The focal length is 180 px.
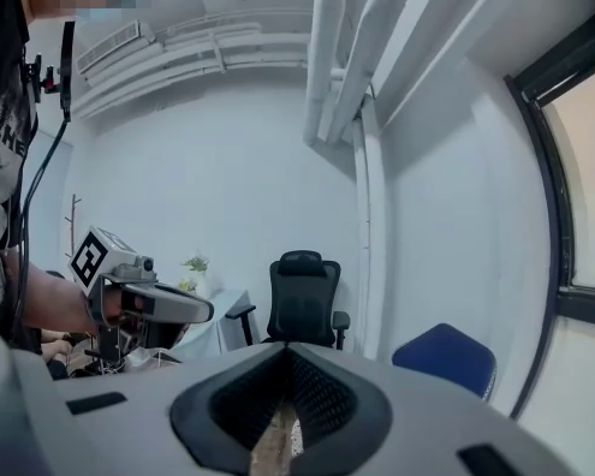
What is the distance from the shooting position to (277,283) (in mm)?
1304

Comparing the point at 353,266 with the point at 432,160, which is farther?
the point at 353,266

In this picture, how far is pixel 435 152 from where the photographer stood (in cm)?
71.9

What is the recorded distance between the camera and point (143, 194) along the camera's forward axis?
1442mm

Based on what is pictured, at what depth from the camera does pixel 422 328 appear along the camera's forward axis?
2.511ft

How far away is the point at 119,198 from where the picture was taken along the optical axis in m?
1.428

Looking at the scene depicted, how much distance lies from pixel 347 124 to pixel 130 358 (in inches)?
85.53

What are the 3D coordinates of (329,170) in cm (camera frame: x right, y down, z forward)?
(27.8, -57.9, 151.2)

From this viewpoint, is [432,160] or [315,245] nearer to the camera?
[432,160]

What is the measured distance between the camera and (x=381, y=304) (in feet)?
2.975

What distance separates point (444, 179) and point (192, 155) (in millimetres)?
1877

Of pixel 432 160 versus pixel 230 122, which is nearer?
pixel 432 160

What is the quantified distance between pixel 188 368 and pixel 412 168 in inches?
46.86

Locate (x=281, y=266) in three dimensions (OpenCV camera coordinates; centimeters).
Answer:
(-11.2, 20.3, 129.1)

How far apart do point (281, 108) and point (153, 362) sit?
2.284 m

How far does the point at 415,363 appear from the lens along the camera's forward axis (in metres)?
0.491

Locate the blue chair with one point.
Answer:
(446, 357)

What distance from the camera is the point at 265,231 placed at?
56.84 inches
